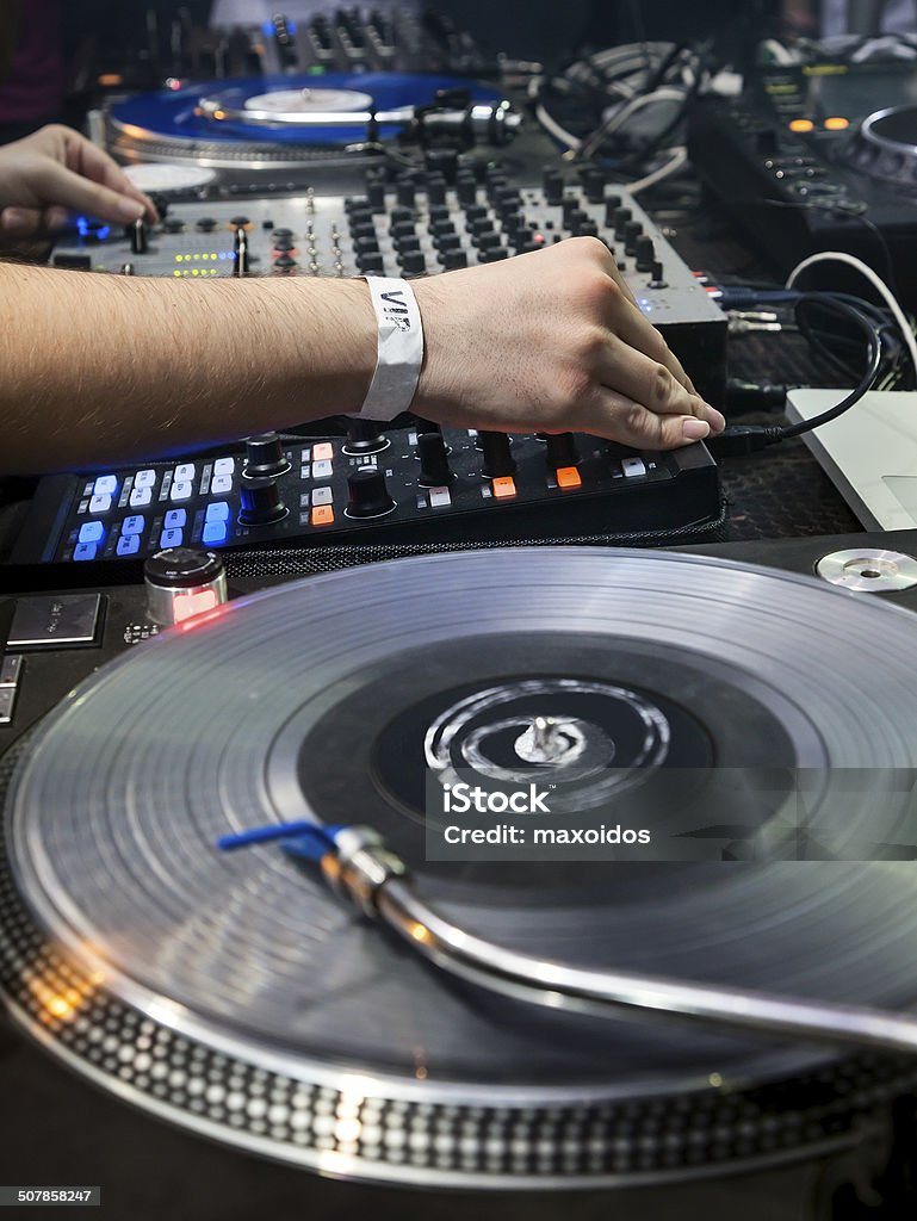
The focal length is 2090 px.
[INFO] estimated depth of the black cable at (785, 431): 103.4 centimetres
[INFO] estimated depth of the black control panel at (367, 494): 90.3 centimetres
[INFO] estimated depth of the surface at (353, 757): 70.7 centimetres
